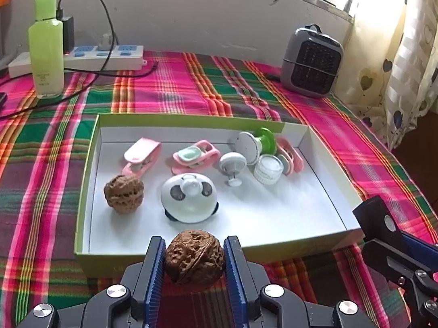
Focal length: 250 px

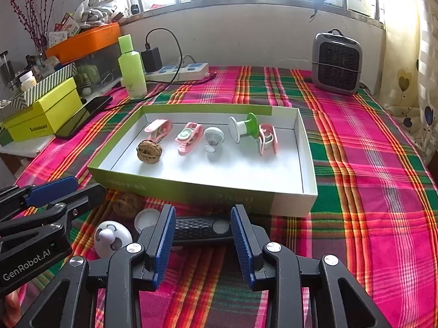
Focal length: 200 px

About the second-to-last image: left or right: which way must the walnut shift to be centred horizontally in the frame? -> right
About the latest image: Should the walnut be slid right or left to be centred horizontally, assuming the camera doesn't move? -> right
